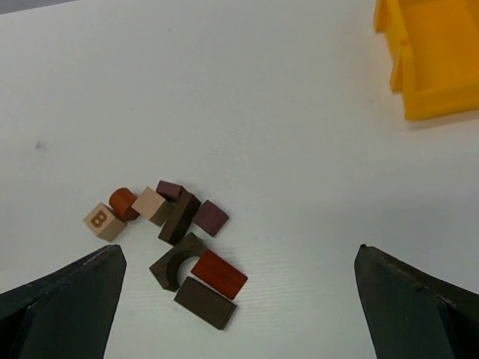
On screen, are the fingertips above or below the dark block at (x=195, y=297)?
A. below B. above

B

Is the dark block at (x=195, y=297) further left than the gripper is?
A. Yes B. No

A

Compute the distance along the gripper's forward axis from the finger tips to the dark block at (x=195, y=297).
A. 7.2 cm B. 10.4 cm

B

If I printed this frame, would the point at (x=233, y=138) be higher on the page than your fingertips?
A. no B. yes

B

